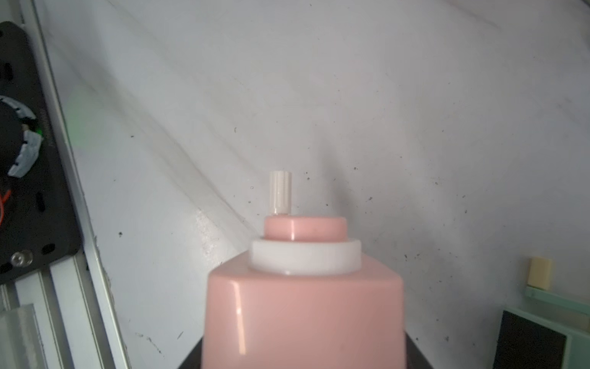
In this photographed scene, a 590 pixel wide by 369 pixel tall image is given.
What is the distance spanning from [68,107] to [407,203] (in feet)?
0.916

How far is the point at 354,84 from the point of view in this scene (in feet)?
0.662

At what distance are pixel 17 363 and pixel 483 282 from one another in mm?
344

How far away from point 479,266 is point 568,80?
0.149 m

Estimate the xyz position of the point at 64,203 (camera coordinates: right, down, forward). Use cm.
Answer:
(-17.5, 1.4, 19.9)

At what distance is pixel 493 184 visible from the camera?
0.603 ft

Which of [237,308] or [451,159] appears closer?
[237,308]

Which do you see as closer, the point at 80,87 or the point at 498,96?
the point at 498,96

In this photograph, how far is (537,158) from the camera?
184mm

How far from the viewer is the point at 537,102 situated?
0.190 metres

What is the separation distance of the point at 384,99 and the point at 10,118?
10.73 inches

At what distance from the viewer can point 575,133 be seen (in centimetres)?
18.5

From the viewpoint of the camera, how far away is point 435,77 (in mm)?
198

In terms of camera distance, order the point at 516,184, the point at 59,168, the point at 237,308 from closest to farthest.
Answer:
the point at 237,308
the point at 516,184
the point at 59,168

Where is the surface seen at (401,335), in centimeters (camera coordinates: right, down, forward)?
(2.7, 3.5, 6.2)

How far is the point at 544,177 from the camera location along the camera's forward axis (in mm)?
182

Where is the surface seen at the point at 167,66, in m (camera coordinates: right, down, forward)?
(-0.103, -0.090, 0.215)

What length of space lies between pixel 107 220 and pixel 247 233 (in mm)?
110

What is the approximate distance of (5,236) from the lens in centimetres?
19.6

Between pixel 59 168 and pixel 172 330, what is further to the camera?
pixel 59 168

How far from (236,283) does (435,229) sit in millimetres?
168

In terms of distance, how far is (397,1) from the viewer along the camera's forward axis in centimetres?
20.9

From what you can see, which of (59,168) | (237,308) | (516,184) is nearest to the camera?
(237,308)
